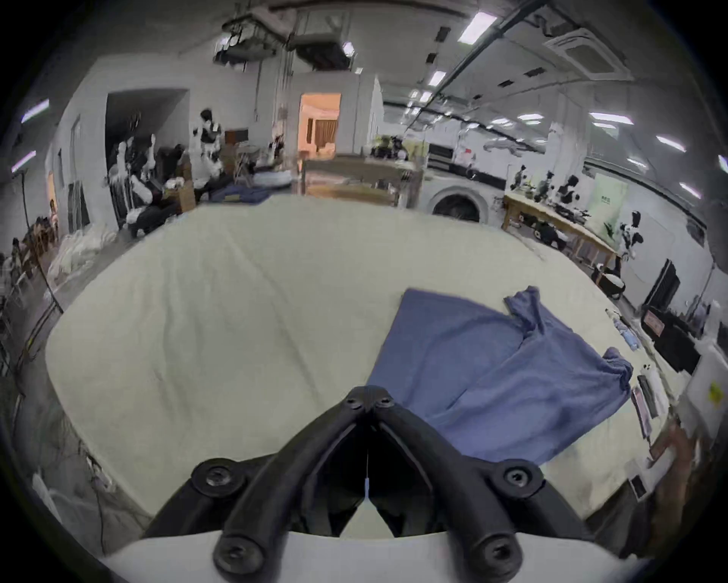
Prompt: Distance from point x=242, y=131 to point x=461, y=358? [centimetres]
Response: Roughly 588.5 cm.

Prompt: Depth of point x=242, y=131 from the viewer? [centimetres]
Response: Roughly 358.0 cm.

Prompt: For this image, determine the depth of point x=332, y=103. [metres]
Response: Roughly 4.416 m.

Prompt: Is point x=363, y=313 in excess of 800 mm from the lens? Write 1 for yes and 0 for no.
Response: 0

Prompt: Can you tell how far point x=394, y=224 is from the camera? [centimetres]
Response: Roughly 71.7 cm.

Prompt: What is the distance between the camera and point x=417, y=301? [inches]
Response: Roughly 14.6 in.

